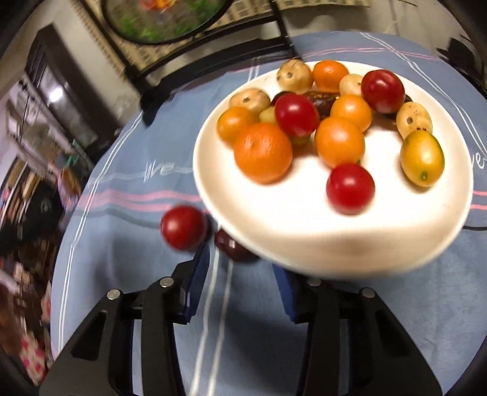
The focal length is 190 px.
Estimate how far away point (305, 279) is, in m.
0.078
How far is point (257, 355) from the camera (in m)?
0.087
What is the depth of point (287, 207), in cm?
12.7
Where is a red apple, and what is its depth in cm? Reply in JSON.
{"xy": [183, 224], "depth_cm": 12.7}
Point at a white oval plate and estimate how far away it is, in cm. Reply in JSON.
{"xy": [286, 221], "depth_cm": 11.9}
